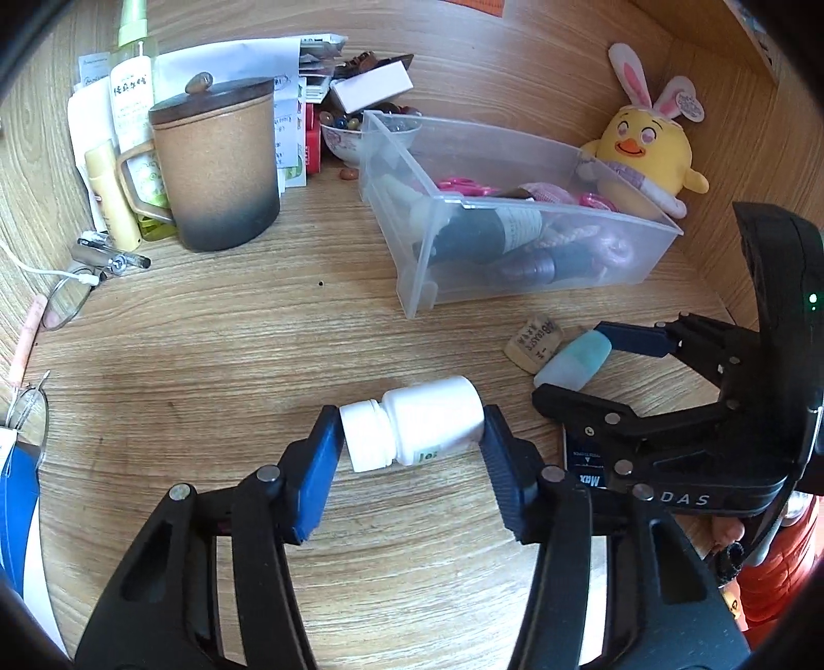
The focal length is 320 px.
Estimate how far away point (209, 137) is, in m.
0.130
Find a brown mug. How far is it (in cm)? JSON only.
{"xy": [212, 143], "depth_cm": 13.4}
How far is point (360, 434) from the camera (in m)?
0.099
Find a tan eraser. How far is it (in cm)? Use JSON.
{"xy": [536, 342], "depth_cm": 17.2}
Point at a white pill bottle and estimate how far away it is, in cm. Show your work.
Pixel: (425, 422)
Opposite edges: (345, 439), (482, 410)
Size in the image = √((482 - 345)² + (439 - 410)²) = 140 px
True size ≈ 4.8 cm
Distance = focal length × true size / size in the image = 320 × 4.8 / 140 = 11.0 cm
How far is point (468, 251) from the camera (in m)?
0.156
